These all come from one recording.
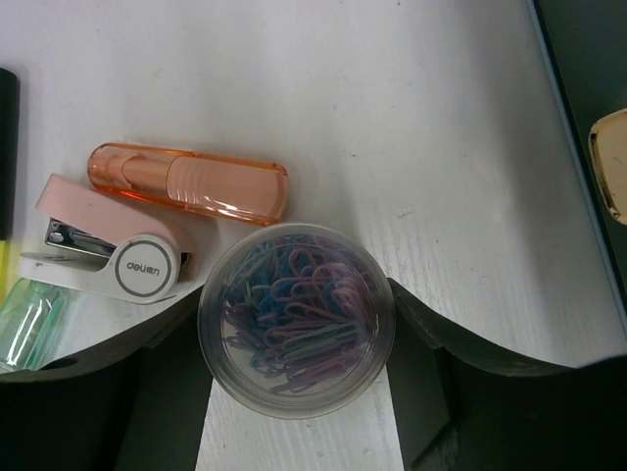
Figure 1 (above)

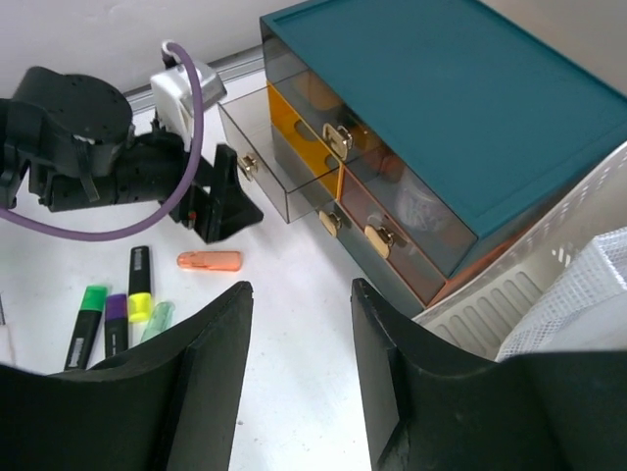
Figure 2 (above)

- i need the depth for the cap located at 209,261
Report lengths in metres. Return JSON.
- {"value_m": 0.511}
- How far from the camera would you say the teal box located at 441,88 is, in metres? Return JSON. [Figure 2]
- {"value_m": 0.362}
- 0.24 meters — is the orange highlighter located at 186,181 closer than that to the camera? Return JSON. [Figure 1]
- {"value": true}
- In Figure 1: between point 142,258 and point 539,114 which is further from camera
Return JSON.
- {"value": "point 539,114"}
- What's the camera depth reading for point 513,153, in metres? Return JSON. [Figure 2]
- {"value_m": 0.323}
